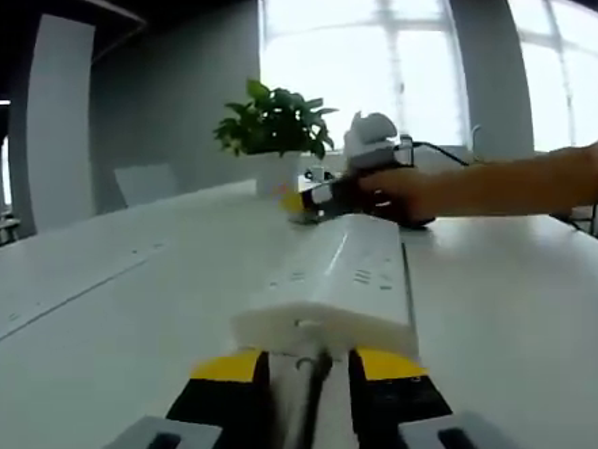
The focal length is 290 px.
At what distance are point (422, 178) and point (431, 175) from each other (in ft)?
0.042

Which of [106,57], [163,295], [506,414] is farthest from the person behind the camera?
[106,57]

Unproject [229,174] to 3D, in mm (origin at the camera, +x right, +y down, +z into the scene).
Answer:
(-627, -453, 2538)

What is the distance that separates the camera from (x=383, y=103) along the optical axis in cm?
218.6

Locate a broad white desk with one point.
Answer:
[560, 327]

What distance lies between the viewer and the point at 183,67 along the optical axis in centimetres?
242.1

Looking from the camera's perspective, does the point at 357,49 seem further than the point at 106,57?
No

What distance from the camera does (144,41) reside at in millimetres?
2466

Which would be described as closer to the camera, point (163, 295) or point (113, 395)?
point (113, 395)

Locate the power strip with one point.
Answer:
(336, 288)

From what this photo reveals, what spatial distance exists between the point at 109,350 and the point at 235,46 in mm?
2779

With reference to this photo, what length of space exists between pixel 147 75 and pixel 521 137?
374.3 cm

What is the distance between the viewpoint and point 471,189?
28.0 cm

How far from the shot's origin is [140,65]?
8.335ft

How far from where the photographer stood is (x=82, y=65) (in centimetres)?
189.7

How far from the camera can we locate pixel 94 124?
112.96 inches

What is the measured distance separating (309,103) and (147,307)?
0.779 m

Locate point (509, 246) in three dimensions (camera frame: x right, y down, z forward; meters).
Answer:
(0.240, 0.026, 0.265)

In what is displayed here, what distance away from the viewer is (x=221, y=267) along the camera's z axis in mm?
289
